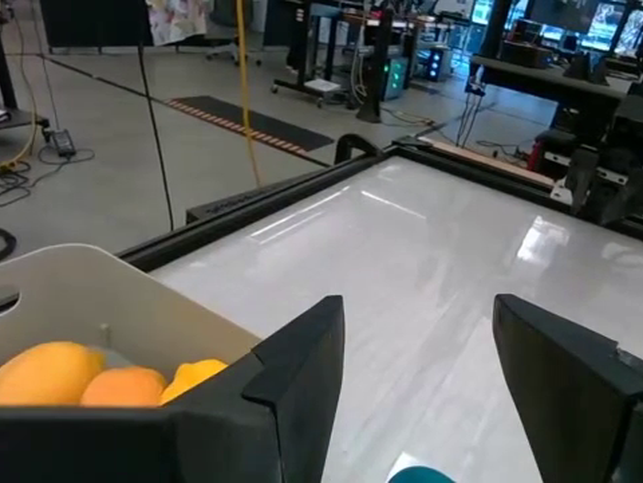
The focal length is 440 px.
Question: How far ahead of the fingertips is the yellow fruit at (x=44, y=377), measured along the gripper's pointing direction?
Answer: 0.096m

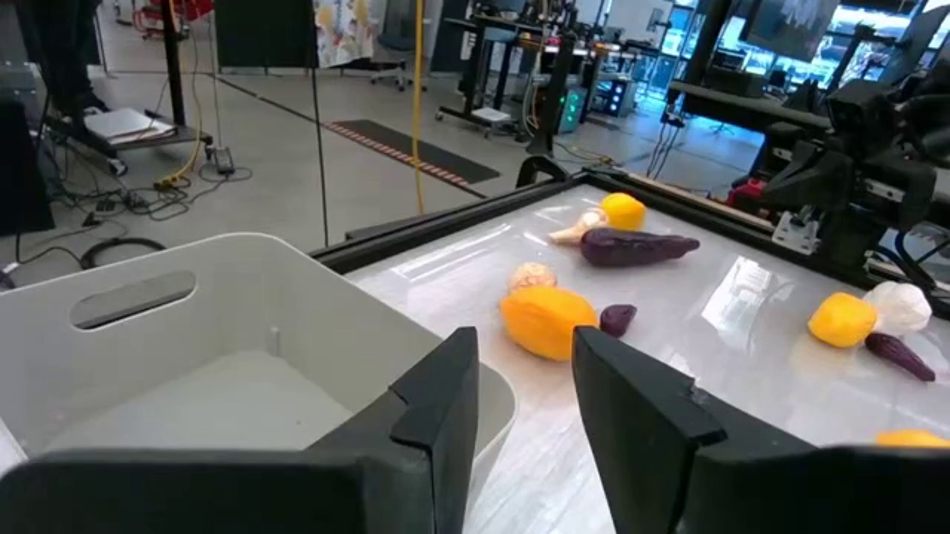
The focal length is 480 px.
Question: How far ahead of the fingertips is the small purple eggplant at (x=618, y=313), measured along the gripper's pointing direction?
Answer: 0.274m

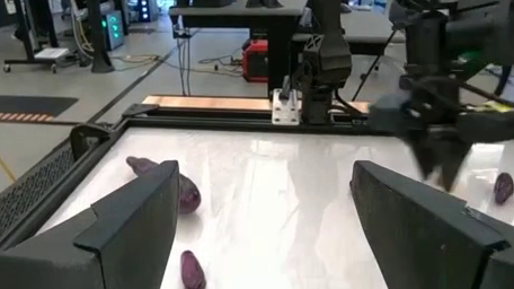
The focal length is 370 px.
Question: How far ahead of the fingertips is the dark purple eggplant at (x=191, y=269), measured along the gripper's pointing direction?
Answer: 0.199m

